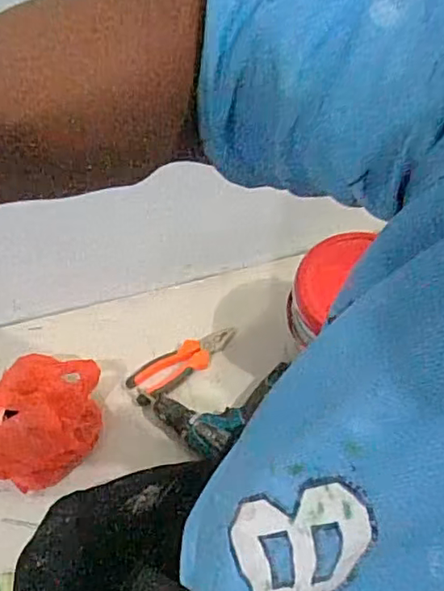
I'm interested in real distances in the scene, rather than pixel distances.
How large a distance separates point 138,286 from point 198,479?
0.493m

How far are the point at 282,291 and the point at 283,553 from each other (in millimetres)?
731

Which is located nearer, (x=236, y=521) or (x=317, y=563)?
(x=317, y=563)

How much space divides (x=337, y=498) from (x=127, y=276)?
0.805 m

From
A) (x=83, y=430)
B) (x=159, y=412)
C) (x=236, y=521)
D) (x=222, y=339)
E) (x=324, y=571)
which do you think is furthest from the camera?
(x=222, y=339)

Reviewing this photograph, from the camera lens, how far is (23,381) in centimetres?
84.8

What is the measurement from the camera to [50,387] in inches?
33.51

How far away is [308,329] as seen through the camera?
788mm

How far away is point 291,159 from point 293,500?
16.4cm

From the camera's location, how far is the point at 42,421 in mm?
722

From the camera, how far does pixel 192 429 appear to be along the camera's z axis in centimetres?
82.7

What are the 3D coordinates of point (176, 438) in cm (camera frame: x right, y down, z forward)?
(-7.0, 21.9, 86.1)

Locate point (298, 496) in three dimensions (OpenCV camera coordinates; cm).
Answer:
(3.5, 9.2, 25.8)

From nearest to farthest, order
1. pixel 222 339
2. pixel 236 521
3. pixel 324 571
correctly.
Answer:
pixel 324 571 → pixel 236 521 → pixel 222 339

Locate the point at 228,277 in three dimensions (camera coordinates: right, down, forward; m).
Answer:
(0.011, -0.029, 1.022)

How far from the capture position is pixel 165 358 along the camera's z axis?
3.052 ft

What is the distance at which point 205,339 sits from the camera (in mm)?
948

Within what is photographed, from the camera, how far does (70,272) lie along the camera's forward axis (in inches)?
40.24

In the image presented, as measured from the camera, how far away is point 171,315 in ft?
3.220

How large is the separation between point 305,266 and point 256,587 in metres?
0.569

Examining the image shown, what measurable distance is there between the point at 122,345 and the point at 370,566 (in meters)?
0.778

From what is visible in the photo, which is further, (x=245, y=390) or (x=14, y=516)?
(x=245, y=390)

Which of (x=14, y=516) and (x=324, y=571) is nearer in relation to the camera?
(x=324, y=571)
